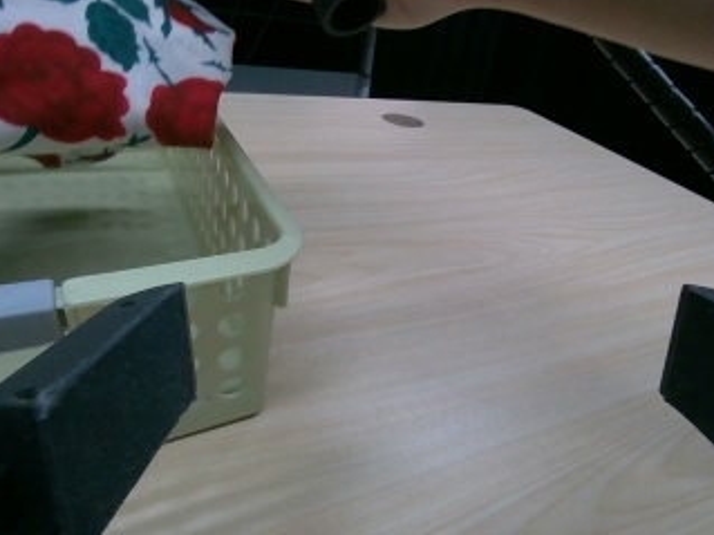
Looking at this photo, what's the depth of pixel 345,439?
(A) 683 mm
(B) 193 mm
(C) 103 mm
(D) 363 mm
B
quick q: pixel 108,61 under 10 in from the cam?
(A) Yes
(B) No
A
